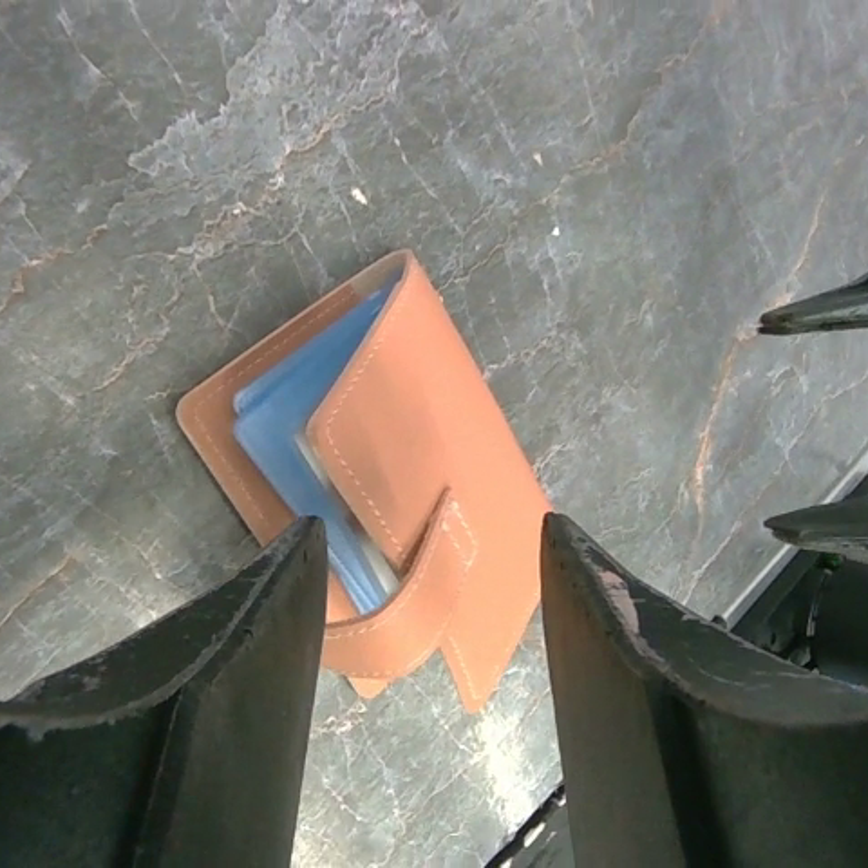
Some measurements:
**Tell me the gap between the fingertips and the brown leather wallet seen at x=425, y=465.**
3.9 centimetres

